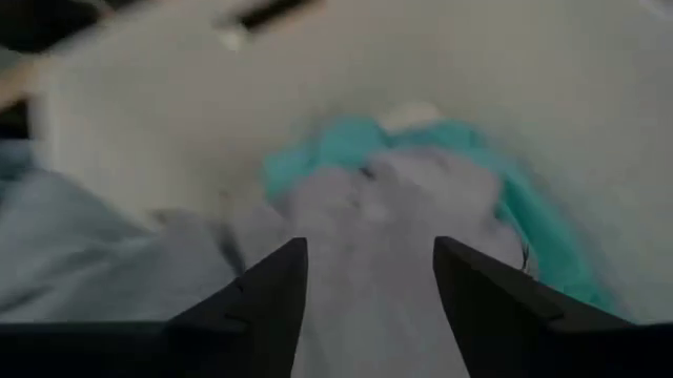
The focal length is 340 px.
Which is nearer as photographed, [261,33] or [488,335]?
[488,335]

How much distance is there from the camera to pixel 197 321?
0.183 ft

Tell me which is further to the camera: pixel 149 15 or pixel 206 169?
pixel 206 169

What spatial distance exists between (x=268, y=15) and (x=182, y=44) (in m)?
0.06

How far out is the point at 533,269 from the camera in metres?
0.24

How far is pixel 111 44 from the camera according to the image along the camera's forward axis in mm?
215

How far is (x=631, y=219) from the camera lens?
197 millimetres

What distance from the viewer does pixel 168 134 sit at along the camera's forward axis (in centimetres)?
28.7

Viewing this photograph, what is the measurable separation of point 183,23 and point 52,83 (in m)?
0.09

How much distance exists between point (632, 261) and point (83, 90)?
1.175 ft

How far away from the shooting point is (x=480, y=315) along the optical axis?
0.08 meters

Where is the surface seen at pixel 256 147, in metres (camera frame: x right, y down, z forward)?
(-0.082, -0.045, 0.345)

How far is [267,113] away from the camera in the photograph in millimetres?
319

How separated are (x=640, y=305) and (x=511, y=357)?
0.696 ft

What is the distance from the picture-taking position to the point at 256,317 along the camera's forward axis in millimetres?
60

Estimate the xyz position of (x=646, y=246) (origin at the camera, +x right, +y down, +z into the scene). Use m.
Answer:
(0.177, 0.031, 0.194)

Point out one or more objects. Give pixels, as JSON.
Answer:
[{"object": "grey garment", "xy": [367, 210]}]
